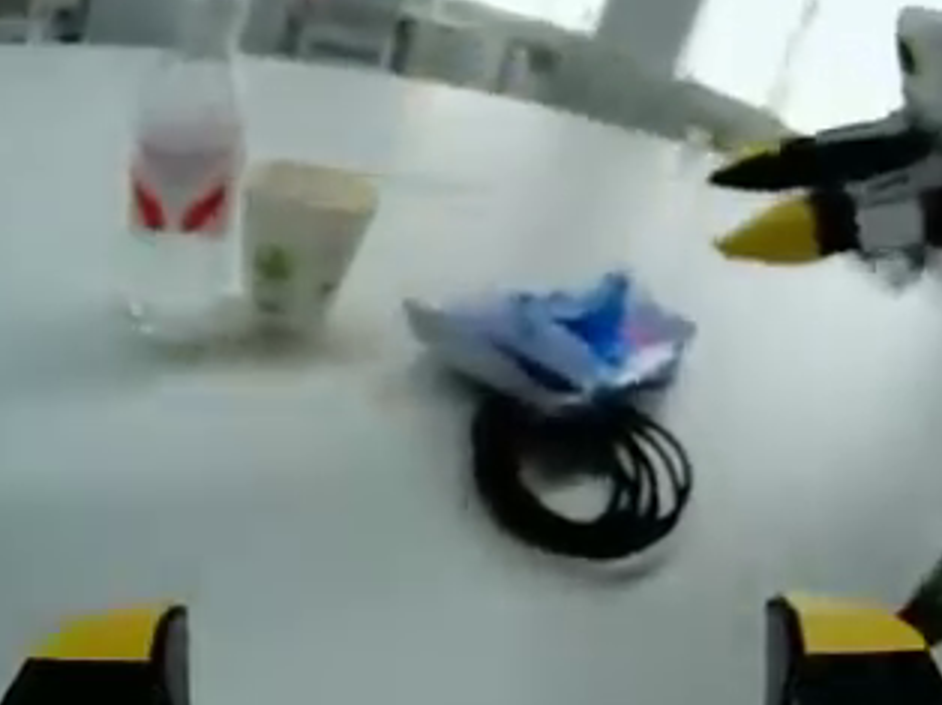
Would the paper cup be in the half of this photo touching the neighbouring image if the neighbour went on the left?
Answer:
yes
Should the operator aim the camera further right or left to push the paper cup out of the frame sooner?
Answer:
right
